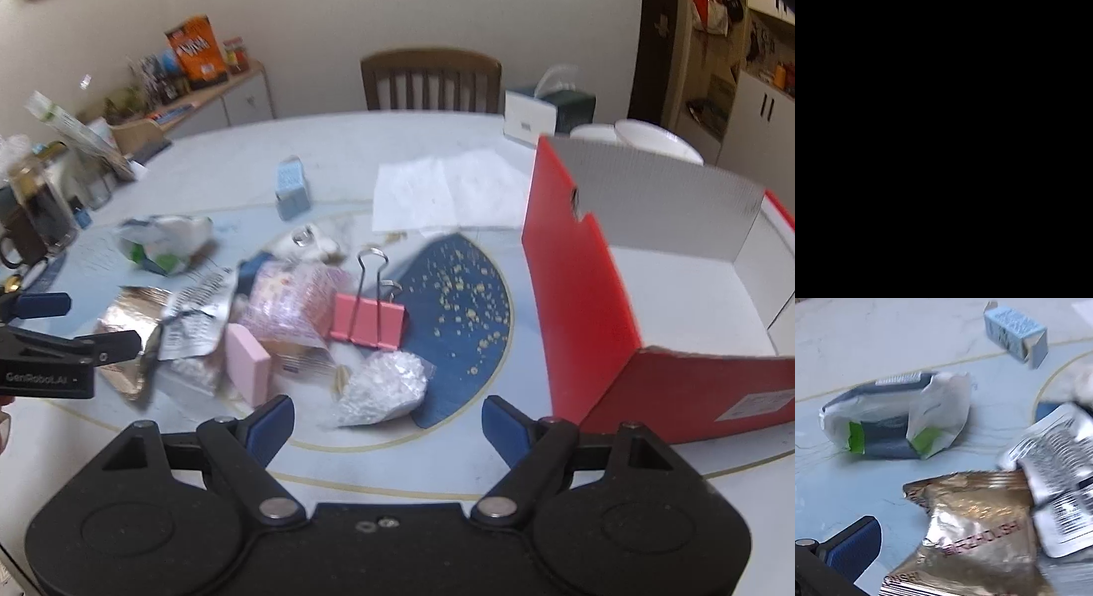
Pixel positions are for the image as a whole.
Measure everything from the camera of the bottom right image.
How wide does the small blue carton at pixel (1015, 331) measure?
Approximately 0.044 m

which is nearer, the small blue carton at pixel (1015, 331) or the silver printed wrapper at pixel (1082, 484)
The silver printed wrapper

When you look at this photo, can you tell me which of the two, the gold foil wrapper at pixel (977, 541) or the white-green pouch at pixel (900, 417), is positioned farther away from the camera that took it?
The white-green pouch

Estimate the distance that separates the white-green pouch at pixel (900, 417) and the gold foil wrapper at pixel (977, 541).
Approximately 0.107 m

